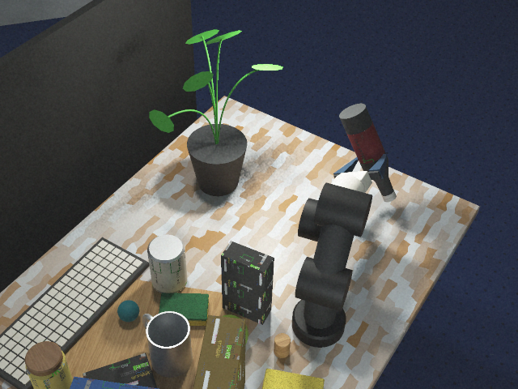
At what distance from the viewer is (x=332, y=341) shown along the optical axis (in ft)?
4.44

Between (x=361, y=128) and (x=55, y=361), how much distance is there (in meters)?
0.76

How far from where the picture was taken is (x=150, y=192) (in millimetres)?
1646

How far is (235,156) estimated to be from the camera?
61.34 inches

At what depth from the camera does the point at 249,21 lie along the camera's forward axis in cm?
352.0

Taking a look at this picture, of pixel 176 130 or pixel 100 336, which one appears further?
pixel 176 130

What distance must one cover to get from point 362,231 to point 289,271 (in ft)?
0.90

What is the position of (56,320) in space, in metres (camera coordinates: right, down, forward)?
(-0.398, 0.247, 1.375)

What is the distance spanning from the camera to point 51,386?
1182 mm

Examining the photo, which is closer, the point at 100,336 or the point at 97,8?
the point at 100,336

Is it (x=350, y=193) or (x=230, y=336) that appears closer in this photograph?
(x=230, y=336)

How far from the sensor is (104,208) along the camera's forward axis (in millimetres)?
1607

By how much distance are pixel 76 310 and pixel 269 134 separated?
2.233 ft

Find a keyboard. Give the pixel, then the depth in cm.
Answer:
(69,306), 139.8 cm

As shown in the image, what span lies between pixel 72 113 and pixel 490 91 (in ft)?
7.15

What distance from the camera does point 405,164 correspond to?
2.81m

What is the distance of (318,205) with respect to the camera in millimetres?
1251

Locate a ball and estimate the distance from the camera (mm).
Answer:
(128, 310), 1364 mm

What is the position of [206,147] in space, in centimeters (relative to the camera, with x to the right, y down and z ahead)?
(-11.7, -10.5, 157.5)
